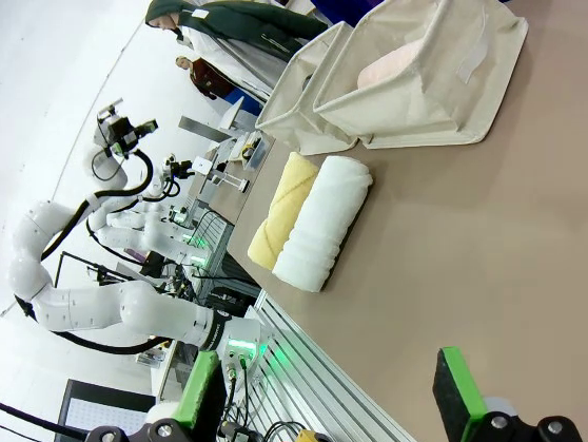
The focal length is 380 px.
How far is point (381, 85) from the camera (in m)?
0.40
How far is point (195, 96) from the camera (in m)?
4.81
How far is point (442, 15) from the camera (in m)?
0.34
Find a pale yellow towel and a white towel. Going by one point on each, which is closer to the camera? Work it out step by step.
Pale yellow towel: pixel (279, 209), depth ≈ 70.3 cm
White towel: pixel (327, 224), depth ≈ 55.1 cm
Depths: 55.1 < 70.3
Closer: white towel
